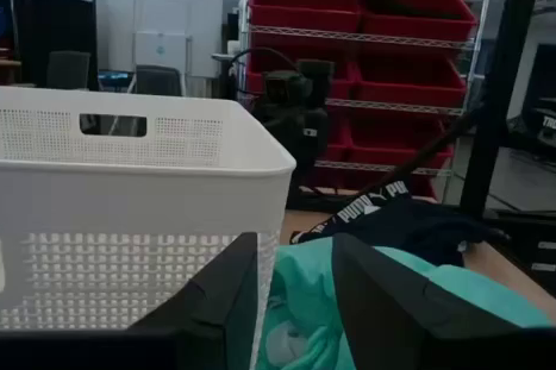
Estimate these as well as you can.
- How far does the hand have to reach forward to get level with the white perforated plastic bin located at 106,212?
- It's 3.5 centimetres.
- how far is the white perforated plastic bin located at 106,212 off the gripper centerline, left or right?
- My estimate is 6.9 centimetres to the left.
